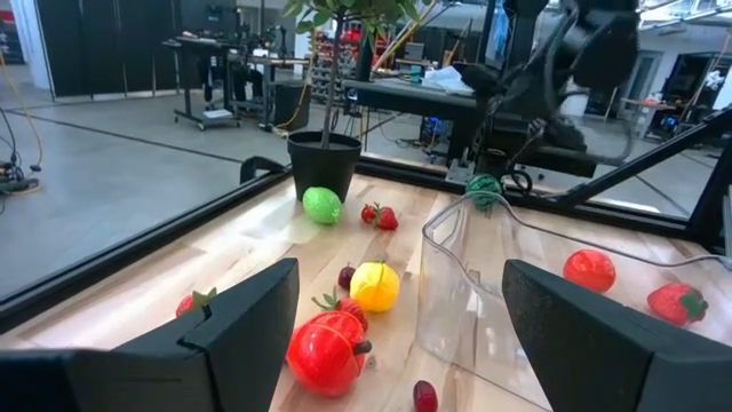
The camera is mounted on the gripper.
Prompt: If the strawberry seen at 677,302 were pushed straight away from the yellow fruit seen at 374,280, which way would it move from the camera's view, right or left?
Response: Right.

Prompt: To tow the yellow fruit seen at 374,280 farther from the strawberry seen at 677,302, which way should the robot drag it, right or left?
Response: Left.

